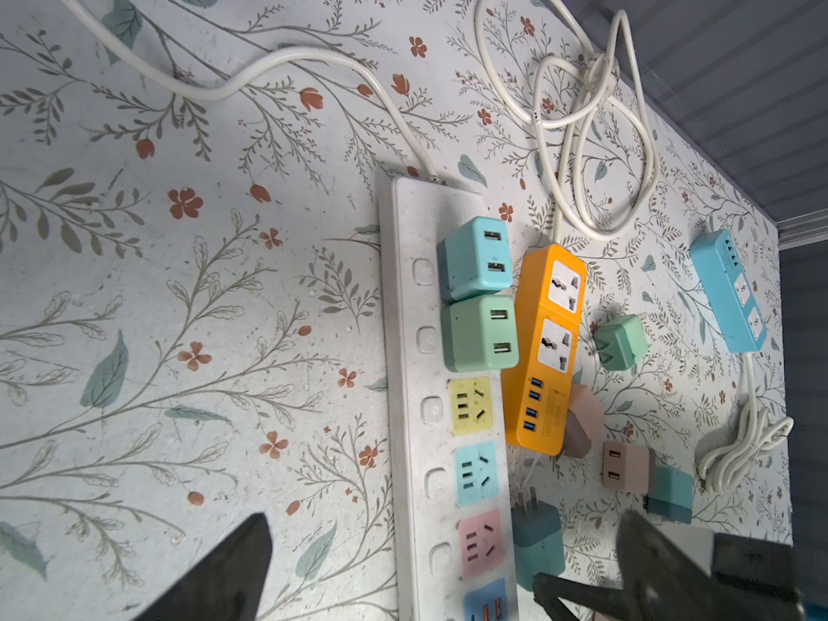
Prompt: If you rotated this photo by 180 degrees, would the pastel teal cube plug at (473,253) be the higher of the two, compared with the white power strip at (455,556)?
Response: no

Prompt: If your eyes travel up the frame, which of the white power strip at (455,556) or the pastel teal cube plug at (473,253) is the final one they meet?
Response: the pastel teal cube plug

